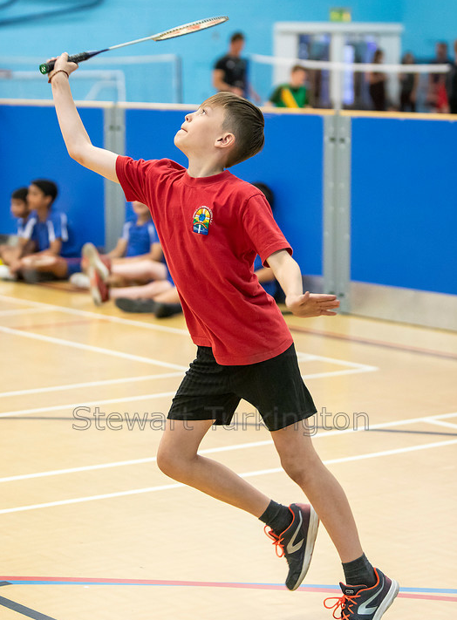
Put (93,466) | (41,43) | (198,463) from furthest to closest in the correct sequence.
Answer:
(41,43)
(93,466)
(198,463)

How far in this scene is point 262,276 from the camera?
33.6ft

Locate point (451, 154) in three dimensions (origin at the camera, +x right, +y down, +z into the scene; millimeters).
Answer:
(1808, -1260, 9668)

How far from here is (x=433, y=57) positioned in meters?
26.2

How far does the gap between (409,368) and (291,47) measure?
60.5 feet

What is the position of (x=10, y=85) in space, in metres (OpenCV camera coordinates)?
(-3.99, -4.10, 21.70)

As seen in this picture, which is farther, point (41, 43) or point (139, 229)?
point (41, 43)

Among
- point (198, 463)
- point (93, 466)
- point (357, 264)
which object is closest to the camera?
point (198, 463)

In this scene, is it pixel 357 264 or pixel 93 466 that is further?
pixel 357 264

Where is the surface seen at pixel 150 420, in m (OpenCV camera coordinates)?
(-0.46, 0.65, 6.94)

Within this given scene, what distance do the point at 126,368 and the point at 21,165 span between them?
236 inches

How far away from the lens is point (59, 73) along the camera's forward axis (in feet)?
13.5

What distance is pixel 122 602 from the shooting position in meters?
4.22

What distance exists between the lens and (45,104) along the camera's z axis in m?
13.5

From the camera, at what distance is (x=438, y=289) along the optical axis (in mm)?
9821

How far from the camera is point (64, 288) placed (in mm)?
12049

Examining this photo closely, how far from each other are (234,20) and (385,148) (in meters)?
15.8

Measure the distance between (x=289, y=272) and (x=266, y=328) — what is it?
31cm

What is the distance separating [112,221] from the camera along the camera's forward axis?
12446 mm

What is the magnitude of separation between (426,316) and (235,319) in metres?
6.35

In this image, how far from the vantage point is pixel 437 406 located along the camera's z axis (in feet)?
24.1

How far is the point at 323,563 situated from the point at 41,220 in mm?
8615

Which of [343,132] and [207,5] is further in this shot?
[207,5]
